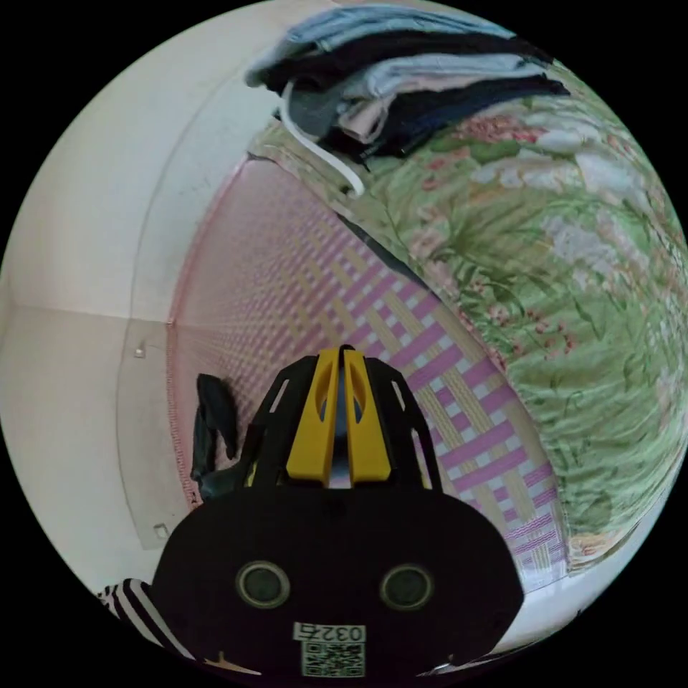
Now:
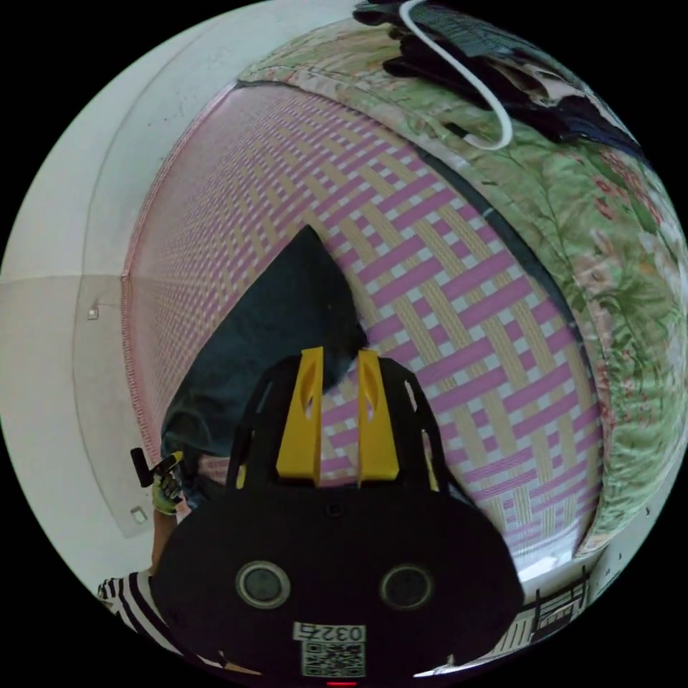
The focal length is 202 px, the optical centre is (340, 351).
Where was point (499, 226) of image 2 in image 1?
[374, 247]
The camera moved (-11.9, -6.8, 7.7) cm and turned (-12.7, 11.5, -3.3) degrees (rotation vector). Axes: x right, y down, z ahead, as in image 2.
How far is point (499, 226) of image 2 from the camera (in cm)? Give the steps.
Match in image 1: (374, 247)
Lens distortion: too large to triangulate
Estimated depth ≈ 11.2 cm
